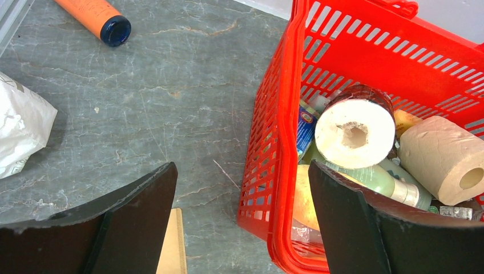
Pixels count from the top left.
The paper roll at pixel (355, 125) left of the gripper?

no

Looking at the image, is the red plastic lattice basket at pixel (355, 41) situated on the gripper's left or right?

right

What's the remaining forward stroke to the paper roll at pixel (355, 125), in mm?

133 mm

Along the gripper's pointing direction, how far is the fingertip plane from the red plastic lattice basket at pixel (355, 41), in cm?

24.8 cm

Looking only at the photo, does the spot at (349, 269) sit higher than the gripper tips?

no

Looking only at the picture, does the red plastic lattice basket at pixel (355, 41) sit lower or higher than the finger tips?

higher

